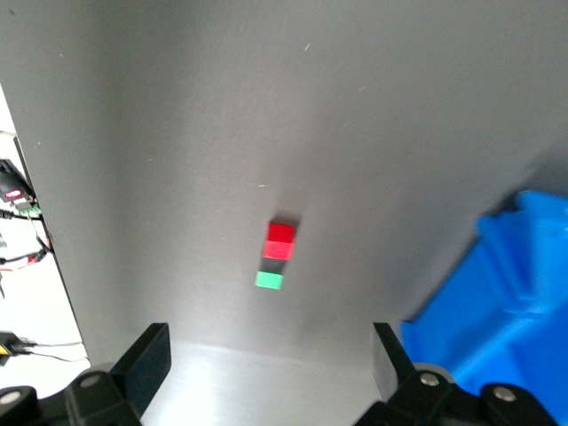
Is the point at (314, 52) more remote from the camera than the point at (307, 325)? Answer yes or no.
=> No.
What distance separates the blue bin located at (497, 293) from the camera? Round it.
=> 40 centimetres.
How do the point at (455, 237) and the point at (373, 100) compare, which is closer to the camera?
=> The point at (373, 100).
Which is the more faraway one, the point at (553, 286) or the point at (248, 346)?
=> The point at (248, 346).
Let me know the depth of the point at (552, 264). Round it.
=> 35 centimetres.
